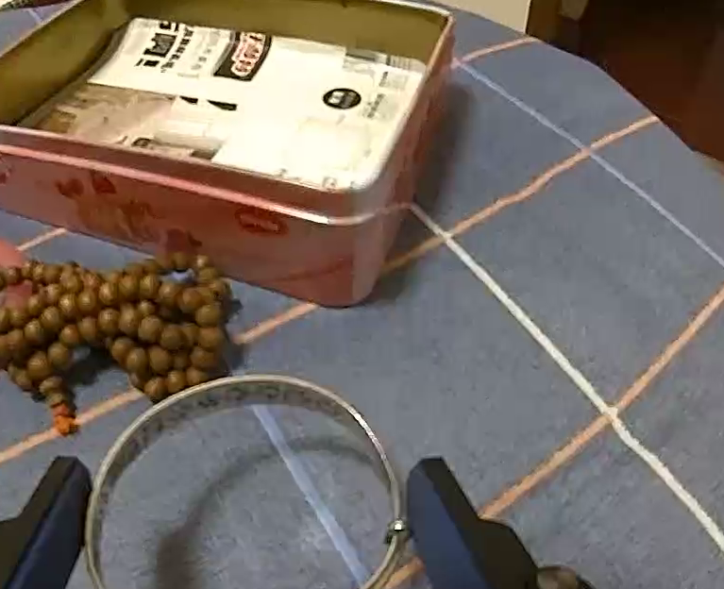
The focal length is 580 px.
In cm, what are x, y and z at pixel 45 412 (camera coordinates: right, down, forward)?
(-9.7, 3.7, 15.8)

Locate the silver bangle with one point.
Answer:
(245, 514)

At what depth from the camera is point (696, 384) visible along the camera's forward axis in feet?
0.565

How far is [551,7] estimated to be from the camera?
3.931 feet

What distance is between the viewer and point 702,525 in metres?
0.142

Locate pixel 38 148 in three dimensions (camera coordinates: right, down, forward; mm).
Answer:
(-114, -55, 180)

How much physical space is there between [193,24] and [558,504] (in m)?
0.293

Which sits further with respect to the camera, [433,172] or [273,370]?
[433,172]

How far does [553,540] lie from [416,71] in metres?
0.221

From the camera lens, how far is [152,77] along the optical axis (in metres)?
0.279

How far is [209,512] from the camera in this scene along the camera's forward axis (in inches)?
5.65

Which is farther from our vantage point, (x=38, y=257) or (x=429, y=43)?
(x=429, y=43)

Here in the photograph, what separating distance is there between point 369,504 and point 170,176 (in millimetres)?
114

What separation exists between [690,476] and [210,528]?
14.4 cm

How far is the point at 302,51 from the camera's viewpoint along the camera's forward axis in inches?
11.14

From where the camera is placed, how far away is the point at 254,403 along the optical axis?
165mm

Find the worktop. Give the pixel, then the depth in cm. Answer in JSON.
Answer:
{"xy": [588, 279], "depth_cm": 20.1}

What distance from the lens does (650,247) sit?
21.0 centimetres
